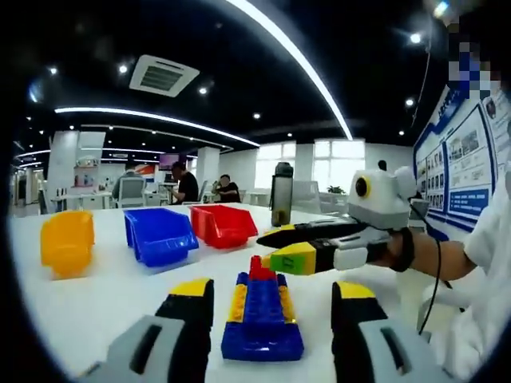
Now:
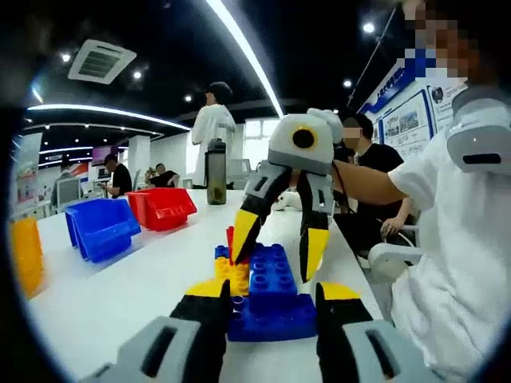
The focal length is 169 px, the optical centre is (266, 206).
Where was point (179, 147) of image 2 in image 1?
[248, 161]
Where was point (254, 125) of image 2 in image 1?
[323, 146]
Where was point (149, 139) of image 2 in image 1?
[219, 151]
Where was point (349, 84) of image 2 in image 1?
[411, 102]
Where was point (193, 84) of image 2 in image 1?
[261, 103]
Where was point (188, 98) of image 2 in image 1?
[257, 116]
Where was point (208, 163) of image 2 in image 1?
[275, 186]
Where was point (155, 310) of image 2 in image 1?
hidden
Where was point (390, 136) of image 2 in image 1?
[454, 159]
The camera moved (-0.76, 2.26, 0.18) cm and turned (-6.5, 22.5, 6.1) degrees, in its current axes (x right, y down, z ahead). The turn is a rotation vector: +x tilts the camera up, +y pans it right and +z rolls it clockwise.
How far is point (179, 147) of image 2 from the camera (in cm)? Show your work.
Same point in image 1: (248, 161)
Lens distortion: too large to triangulate
Depth ≈ 512.7 cm
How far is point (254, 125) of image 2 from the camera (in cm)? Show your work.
Same point in image 1: (323, 146)
Lens distortion: too large to triangulate
Depth ≈ 481.1 cm
